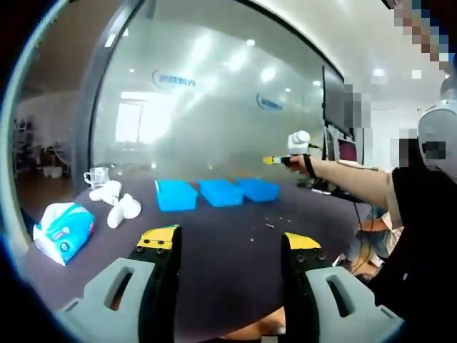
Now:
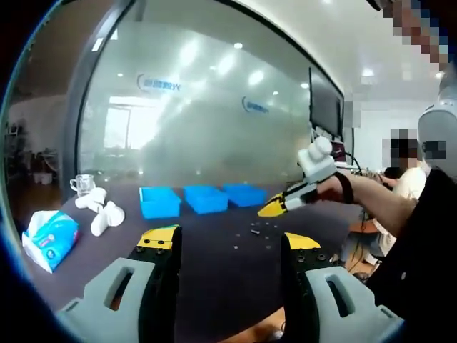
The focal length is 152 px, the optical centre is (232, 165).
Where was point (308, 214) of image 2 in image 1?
[319, 211]
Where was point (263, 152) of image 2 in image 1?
[275, 148]
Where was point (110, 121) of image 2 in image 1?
[121, 115]
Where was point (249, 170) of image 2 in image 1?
[261, 166]
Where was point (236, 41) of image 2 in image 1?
[249, 37]
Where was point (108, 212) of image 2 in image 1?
[124, 205]
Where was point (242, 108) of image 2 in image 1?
[256, 104]
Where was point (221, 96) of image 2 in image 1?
[235, 92]
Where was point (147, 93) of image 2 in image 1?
[161, 88]
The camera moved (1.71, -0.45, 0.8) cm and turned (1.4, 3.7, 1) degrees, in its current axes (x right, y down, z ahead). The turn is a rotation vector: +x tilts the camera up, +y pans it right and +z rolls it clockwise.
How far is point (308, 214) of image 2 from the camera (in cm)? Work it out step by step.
In image 1: (319, 211)
Lens distortion: too large to triangulate
Depth ≈ 47.2 cm
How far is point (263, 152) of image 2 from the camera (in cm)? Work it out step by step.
In image 1: (275, 148)
Lens distortion: small
Without the rotation = (275, 148) rotated by (-1.4, -3.7, -1) degrees = (264, 151)
Parallax in x = 264 - 263 = 1 px, too small to triangulate
Depth ≈ 105.6 cm
